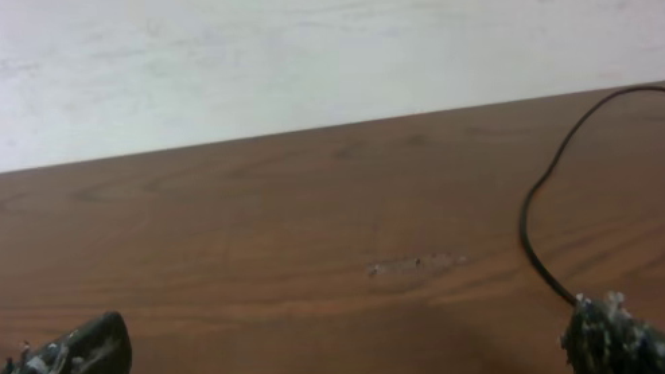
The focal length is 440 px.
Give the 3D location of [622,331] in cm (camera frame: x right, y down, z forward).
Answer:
(5.4, 2.7, 8.0)

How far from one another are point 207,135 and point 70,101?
0.604 feet

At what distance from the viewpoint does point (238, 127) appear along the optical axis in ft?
2.006

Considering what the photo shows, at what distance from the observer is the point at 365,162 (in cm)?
51.4

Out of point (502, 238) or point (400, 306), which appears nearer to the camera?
point (400, 306)

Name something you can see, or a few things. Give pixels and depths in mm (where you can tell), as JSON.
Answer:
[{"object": "black cable", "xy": [522, 222]}, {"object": "white wall", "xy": [314, 32], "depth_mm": 551}]

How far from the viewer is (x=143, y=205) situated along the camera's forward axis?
1.637 ft

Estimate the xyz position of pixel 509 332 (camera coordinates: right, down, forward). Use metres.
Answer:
(0.118, 0.098, 0.289)

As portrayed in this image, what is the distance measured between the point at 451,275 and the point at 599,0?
1.420 feet

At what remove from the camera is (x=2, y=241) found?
0.471 m

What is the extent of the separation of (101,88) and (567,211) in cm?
57.1

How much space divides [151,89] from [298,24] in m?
0.214

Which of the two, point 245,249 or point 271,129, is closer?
point 245,249

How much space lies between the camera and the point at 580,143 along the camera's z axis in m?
0.489

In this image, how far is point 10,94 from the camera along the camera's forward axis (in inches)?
22.86

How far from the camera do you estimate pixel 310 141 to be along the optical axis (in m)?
0.581

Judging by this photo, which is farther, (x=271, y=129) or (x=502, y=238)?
(x=271, y=129)

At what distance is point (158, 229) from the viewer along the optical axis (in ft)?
1.480
